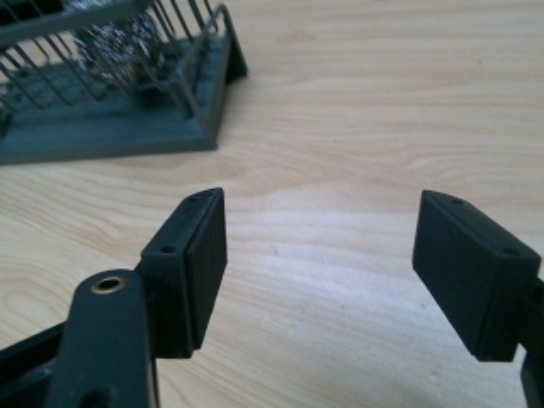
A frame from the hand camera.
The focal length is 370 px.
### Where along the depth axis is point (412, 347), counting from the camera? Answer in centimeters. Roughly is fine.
about 14 centimeters

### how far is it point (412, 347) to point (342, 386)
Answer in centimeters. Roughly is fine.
about 3 centimeters

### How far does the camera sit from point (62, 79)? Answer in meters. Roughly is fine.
about 0.33 meters

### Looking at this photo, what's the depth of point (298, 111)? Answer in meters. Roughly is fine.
about 0.26 meters

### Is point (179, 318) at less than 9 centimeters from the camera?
yes

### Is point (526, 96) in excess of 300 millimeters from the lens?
no

